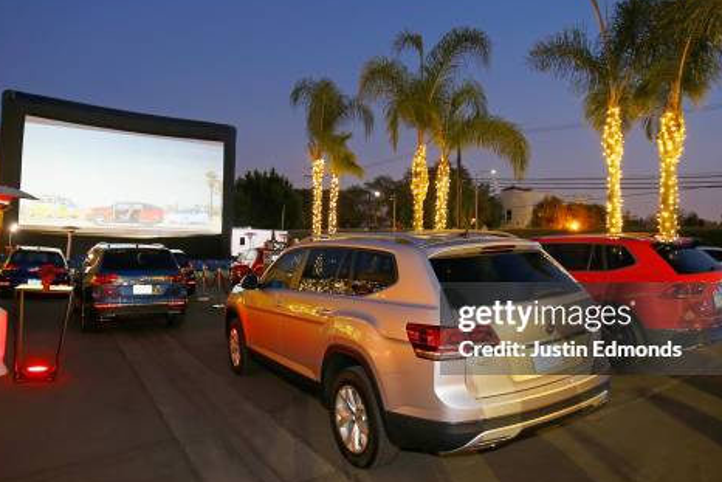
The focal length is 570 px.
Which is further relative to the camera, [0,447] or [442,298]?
[0,447]

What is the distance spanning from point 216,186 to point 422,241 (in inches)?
996

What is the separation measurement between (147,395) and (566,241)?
5.71m

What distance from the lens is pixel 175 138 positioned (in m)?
26.9

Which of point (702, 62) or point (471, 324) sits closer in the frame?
point (471, 324)

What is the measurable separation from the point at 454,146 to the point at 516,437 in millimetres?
15597

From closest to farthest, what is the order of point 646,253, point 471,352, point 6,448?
point 471,352
point 6,448
point 646,253

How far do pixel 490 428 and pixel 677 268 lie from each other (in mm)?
4212

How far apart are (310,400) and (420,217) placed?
516 inches

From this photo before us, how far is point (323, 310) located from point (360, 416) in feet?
3.18

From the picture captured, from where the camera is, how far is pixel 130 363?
8.07 m

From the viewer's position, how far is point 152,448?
15.9 feet

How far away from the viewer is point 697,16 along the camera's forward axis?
12.3 meters

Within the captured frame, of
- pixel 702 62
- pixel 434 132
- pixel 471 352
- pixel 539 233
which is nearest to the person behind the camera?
pixel 471 352

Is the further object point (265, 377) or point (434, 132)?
point (434, 132)

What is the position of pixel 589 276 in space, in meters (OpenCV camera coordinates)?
(2.91, 0.45, 7.36)

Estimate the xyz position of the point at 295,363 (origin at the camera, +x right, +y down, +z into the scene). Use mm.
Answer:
(-630, 1166, 5505)

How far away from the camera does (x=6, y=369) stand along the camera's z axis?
23.5ft

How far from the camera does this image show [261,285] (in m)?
6.44

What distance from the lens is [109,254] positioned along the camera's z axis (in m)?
10.1

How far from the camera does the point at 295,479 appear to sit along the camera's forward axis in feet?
14.1

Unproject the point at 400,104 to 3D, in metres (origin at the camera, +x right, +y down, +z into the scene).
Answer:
(1.25, -4.35, 18.17)

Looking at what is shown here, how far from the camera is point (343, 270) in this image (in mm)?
5001
